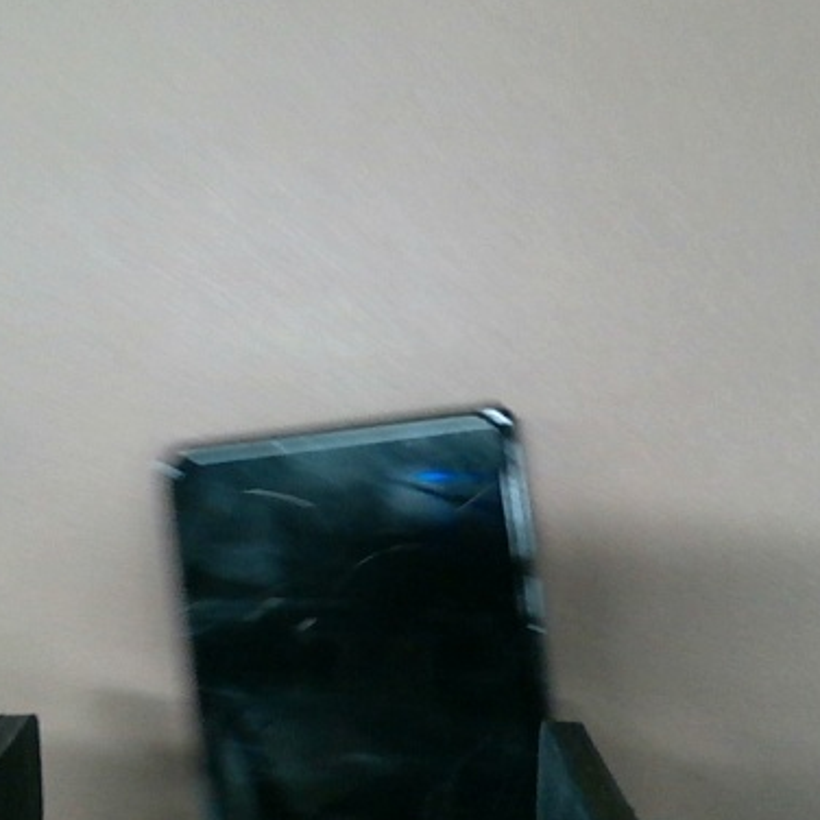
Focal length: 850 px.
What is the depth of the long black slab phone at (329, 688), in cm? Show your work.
Physical size ≈ 7.0 cm
Edges: (197, 704), (543, 664)
Size in the image = √((543 - 197)² + (704 - 664)²) = 348 px
Depth = focal length × physical size / size in the image = 850 × 7.0 / 348 = 17.1 cm
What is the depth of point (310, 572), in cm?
16.8
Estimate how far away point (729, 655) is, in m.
0.16
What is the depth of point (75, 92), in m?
0.18
